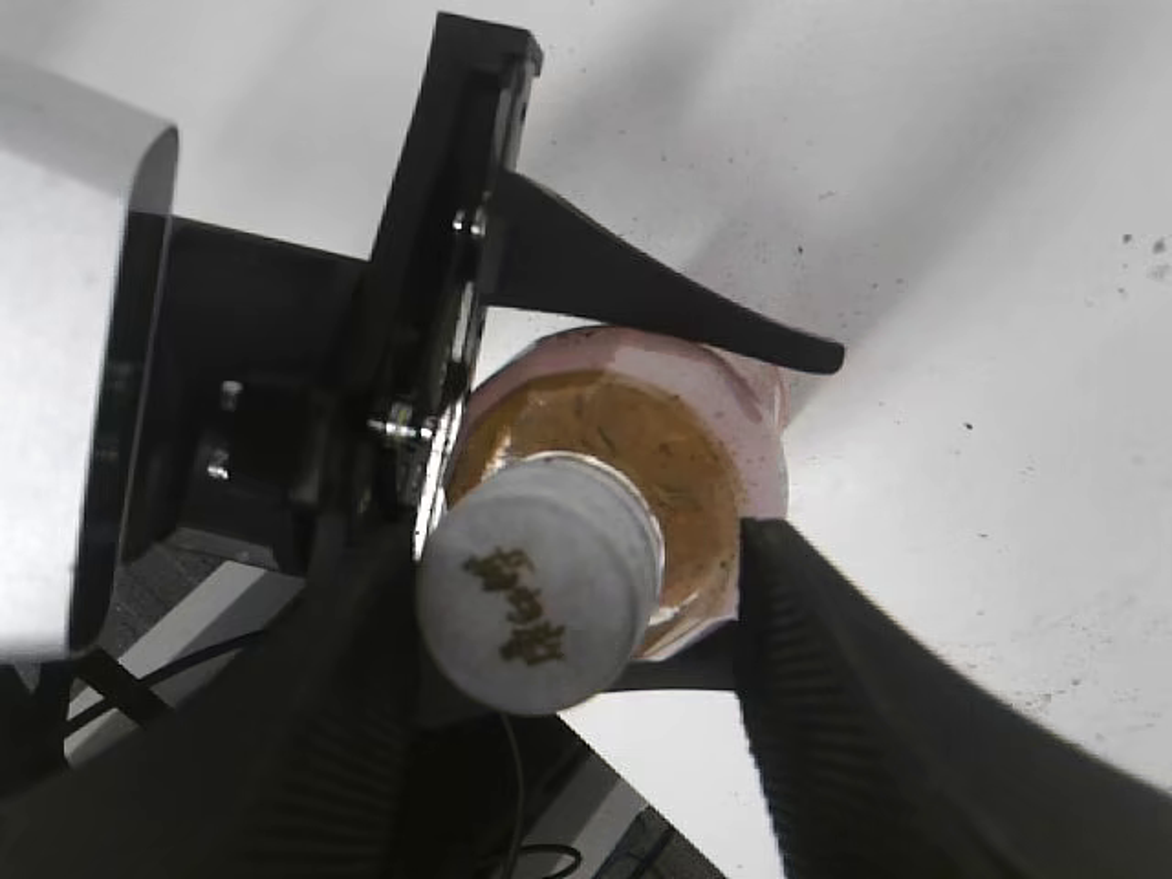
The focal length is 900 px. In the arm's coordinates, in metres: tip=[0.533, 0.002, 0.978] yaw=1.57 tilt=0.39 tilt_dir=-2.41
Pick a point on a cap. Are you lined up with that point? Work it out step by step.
Cap: pixel (537, 581)
Spot straight below the gripper: (582, 594)
Offset right in the picture ≈ -0.003 m
Offset up in the picture ≈ 0.005 m
Picture right, in the arm's axes = (cos(yaw), sin(yaw)) = (cos(1.57), sin(1.57)) = (0.001, 1.000)
Picture up, in the arm's axes = (-sin(yaw), cos(yaw)) = (-1.000, 0.001)
Move = offset right · picture right + offset up · picture up = -0.003 · (0.001, 1.000) + 0.005 · (-1.000, 0.001) = (-0.005, -0.003) m
Goal = tip + move = (0.533, 0.002) + (-0.005, -0.003) = (0.528, -0.001) m
Length of the move = √((-0.005)² + (-0.003)²) = 0.006 m
Lined up (within 0.02 m)? 0.006 < 0.02, so yes
